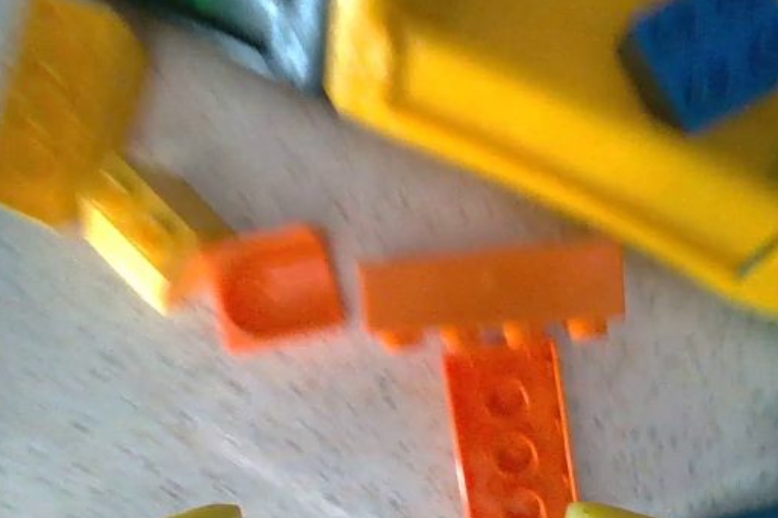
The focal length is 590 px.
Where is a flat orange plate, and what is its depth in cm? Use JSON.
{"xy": [510, 452], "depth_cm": 16.7}
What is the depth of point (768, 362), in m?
0.17
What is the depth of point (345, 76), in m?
0.14
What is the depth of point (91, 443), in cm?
20.2
